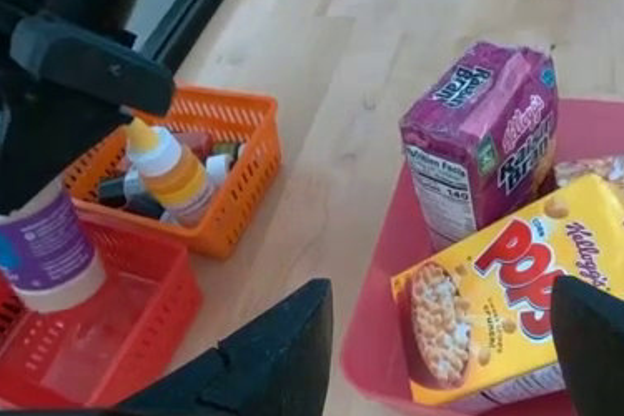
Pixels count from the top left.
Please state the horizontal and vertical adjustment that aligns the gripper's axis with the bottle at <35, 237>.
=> left by 18.6 centimetres, down by 5.1 centimetres
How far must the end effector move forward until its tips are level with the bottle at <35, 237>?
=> about 14.6 centimetres
